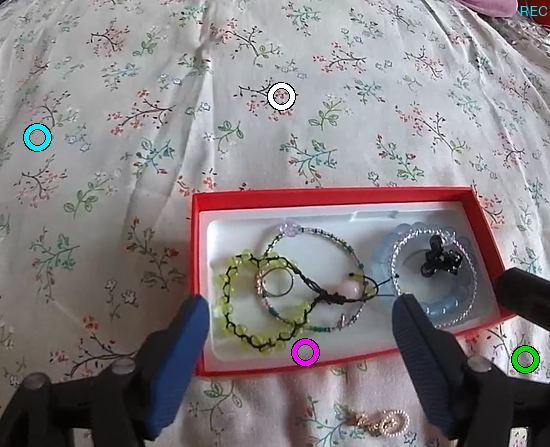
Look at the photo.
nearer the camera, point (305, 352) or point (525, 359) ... point (305, 352)
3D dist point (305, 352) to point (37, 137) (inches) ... 11.5
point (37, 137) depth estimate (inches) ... 9.5
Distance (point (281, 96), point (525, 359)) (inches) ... 12.1
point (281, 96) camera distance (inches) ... 11.1
